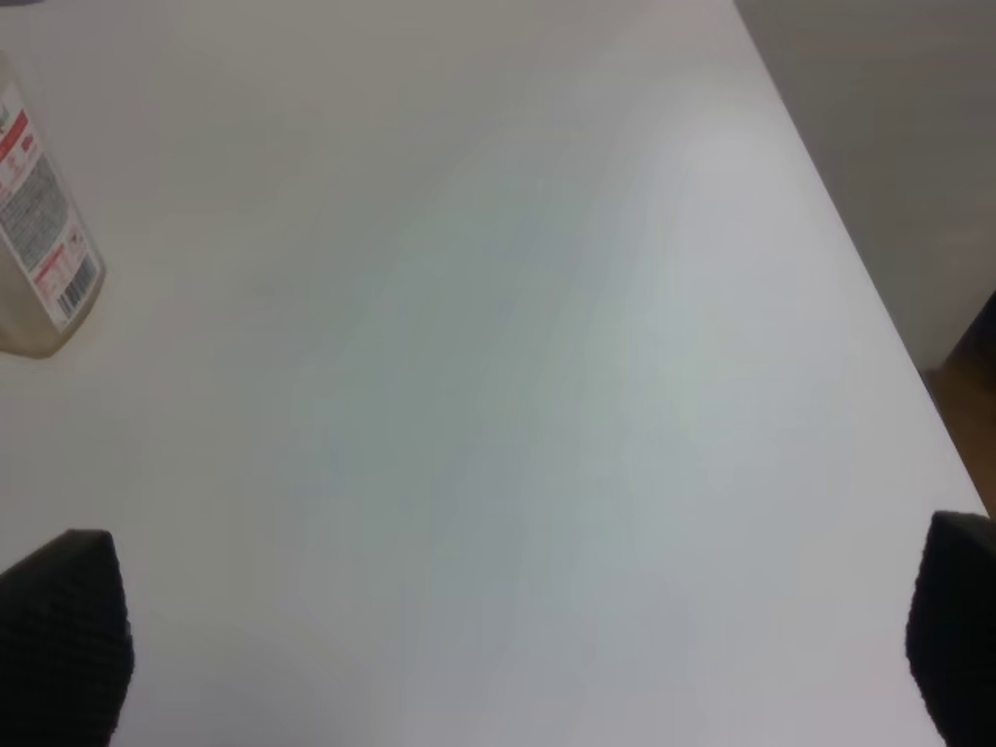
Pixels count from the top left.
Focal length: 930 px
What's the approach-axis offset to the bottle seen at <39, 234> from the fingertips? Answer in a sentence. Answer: Along the tool axis, the bottle seen at <39, 234> sits beyond the tool tip by 0.281 meters.
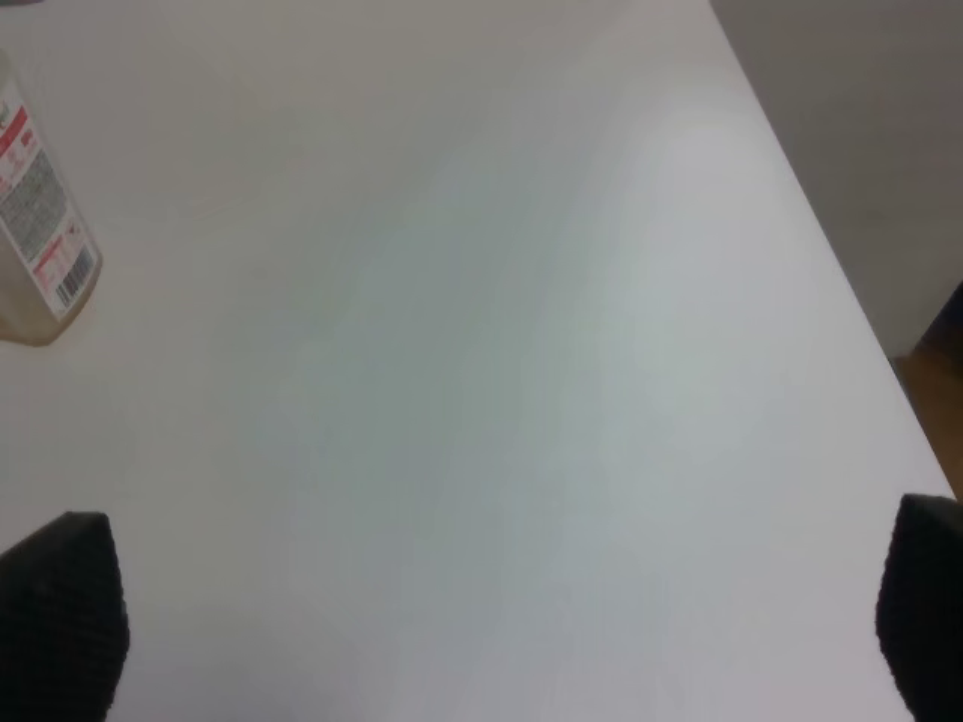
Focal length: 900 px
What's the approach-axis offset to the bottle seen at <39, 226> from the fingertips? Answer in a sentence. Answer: Along the tool axis, the bottle seen at <39, 226> sits beyond the tool tip by 0.282 meters.
